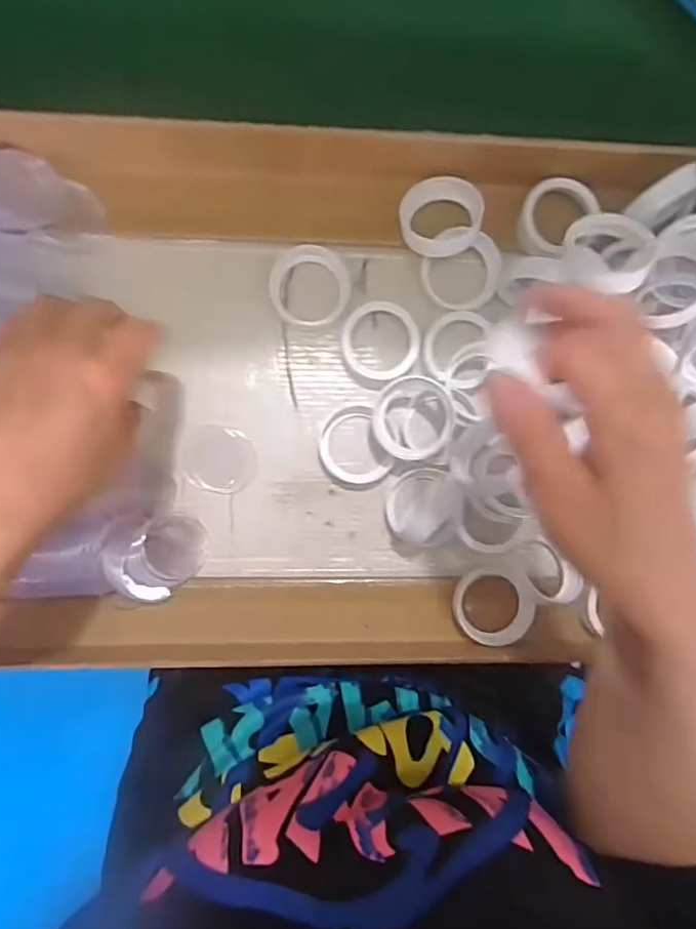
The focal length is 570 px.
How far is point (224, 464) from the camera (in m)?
0.399
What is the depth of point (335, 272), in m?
0.388
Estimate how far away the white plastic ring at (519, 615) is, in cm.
39.7
